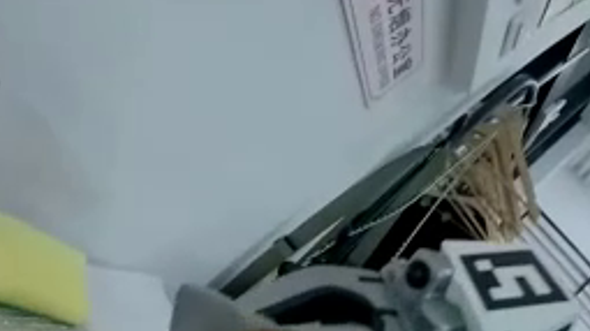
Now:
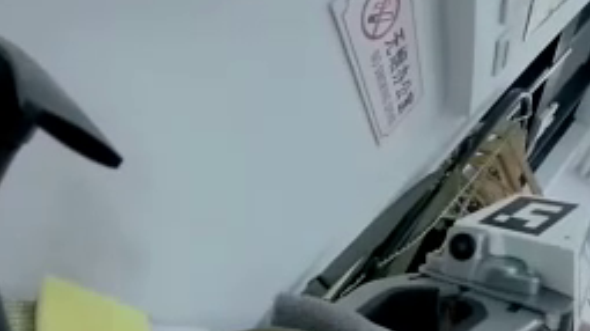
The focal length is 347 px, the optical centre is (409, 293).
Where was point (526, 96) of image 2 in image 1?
[533, 84]
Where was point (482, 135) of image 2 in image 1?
[480, 115]
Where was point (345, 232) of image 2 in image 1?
[321, 195]
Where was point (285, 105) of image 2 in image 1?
[267, 50]
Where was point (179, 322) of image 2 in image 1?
[130, 268]
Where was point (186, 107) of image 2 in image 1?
[154, 39]
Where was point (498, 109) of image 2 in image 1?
[501, 92]
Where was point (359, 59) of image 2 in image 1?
[356, 12]
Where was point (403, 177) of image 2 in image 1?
[390, 146]
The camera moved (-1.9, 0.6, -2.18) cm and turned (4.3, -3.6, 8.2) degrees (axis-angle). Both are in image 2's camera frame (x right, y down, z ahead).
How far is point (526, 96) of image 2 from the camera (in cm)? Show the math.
Same point in image 1: (533, 84)
Lens distortion: too large to triangulate
Estimated depth: about 72.1 cm
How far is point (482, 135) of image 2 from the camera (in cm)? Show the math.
Same point in image 1: (480, 115)
Lens distortion: too large to triangulate
Estimated depth: about 66.7 cm
